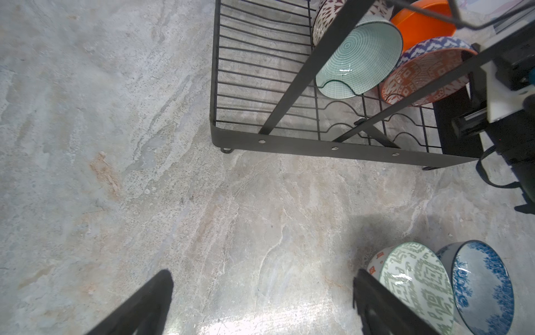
Q: If the frame stays fixed, which way must the picture move to put the grey-green patterned bowl @ (x=363, y=60) in the centre, left or right?
A: left
Q: Does moving the grey-green patterned bowl @ (x=363, y=60) to the image centre require decreasing its x-coordinate?
A: yes
